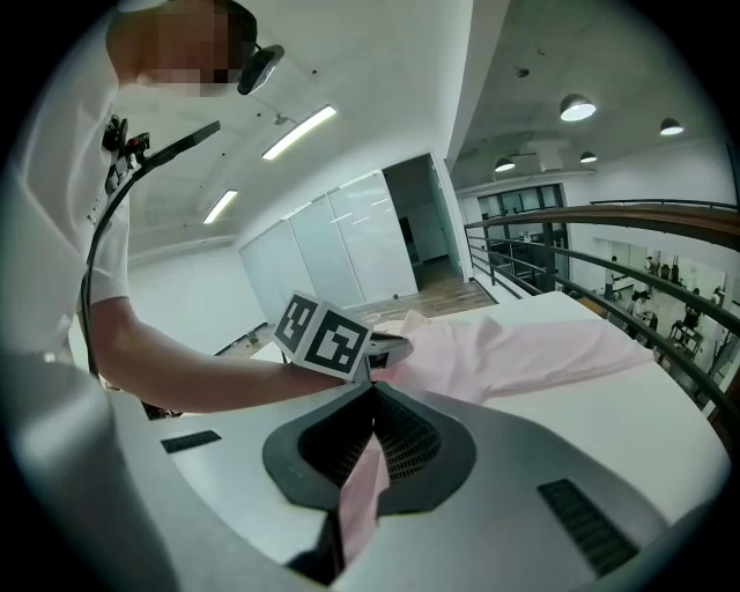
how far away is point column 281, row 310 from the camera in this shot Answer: Maybe 4.53 m.
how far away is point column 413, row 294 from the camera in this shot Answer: Maybe 3.30 m.
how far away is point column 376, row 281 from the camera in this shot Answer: Maybe 3.44 m.
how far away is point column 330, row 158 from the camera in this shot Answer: Maybe 2.73 m.
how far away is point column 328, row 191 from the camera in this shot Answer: Maybe 3.00 m.
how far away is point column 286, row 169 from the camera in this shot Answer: Maybe 2.97 m.
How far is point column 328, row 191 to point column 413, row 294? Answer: roughly 2.58 m
